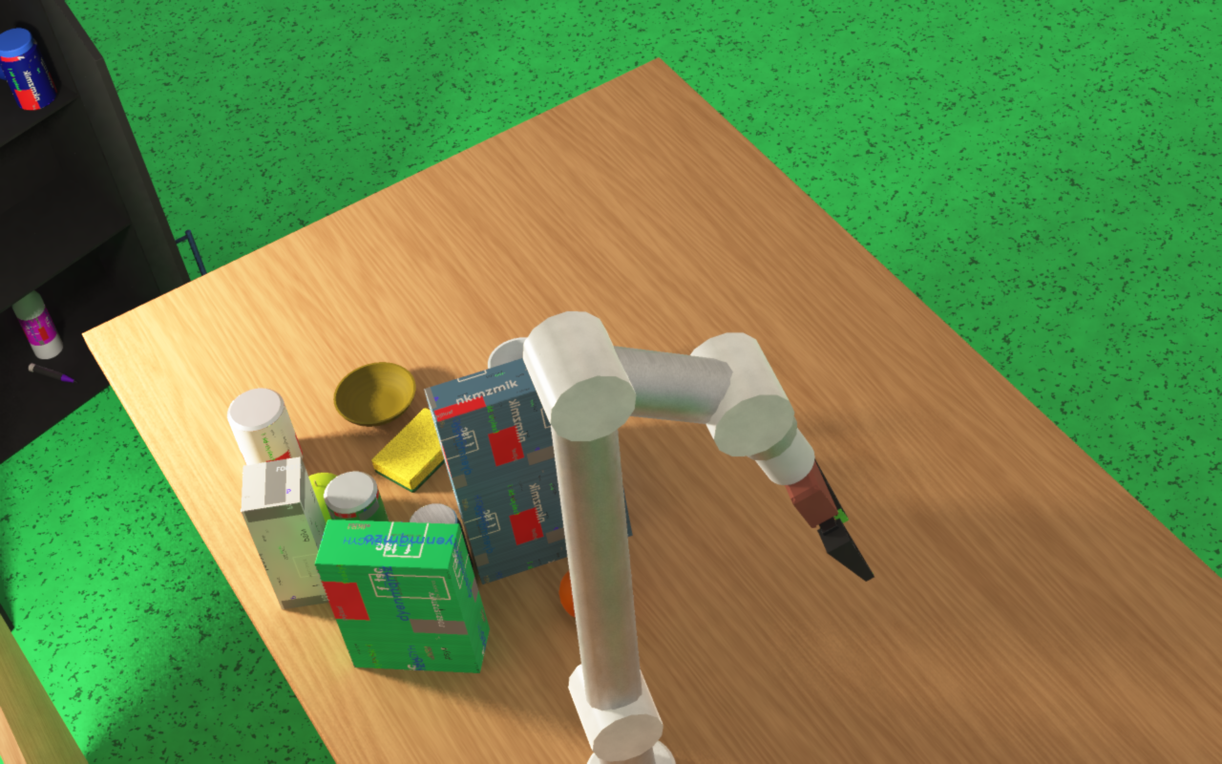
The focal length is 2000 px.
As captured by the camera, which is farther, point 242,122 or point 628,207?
point 242,122

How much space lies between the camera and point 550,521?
7.935 ft

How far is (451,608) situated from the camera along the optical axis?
2.281 m

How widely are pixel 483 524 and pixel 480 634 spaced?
0.426 ft

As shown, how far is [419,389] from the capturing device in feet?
8.865

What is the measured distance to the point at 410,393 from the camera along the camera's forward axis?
2.678 meters

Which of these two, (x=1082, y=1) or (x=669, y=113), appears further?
(x=1082, y=1)

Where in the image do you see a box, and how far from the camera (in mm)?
[404,595], 2274 mm

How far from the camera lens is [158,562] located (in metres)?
3.717

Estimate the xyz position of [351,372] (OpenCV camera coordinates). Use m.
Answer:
(-0.350, -0.012, 2.699)

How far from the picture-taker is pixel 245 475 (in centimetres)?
237.2

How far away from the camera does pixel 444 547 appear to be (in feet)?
7.366

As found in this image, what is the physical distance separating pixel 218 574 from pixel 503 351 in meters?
1.260

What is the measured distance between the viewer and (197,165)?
449.1 cm

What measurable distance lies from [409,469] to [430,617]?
12.58 inches

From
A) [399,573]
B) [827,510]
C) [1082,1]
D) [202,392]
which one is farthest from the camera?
[1082,1]

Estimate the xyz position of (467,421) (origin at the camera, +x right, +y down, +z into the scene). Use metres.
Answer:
(-0.162, 0.045, 2.255)

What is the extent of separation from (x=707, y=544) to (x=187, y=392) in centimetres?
78.3
